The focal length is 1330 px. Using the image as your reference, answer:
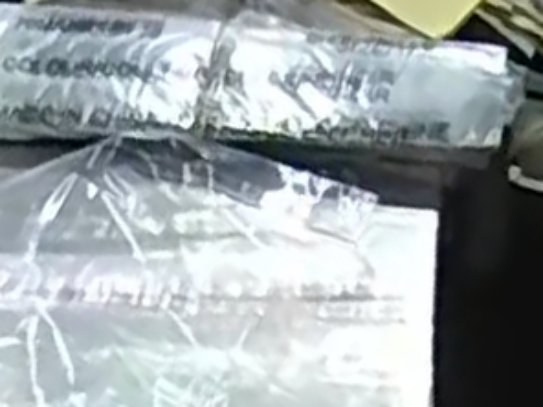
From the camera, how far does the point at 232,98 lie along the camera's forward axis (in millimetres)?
659

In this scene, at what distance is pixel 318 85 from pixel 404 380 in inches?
7.29

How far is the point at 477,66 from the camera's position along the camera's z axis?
0.655 meters

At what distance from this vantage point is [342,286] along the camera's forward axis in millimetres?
575

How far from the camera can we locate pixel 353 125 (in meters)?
0.647

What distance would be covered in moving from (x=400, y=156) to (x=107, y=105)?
0.148m

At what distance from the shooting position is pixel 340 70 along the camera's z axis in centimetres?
66.0

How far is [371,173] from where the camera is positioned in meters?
0.670

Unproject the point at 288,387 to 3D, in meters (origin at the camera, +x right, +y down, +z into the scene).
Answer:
(0.007, 0.072, 0.517)

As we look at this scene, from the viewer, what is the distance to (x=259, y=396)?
1.645 ft

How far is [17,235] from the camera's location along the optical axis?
0.606m

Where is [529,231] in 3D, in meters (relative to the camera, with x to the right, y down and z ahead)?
(0.336, 0.038, 1.763)

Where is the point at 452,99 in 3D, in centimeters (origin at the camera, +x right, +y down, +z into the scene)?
(8.6, -4.9, 64.2)

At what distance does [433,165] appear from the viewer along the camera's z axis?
2.162ft

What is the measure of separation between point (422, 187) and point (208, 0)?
208 mm
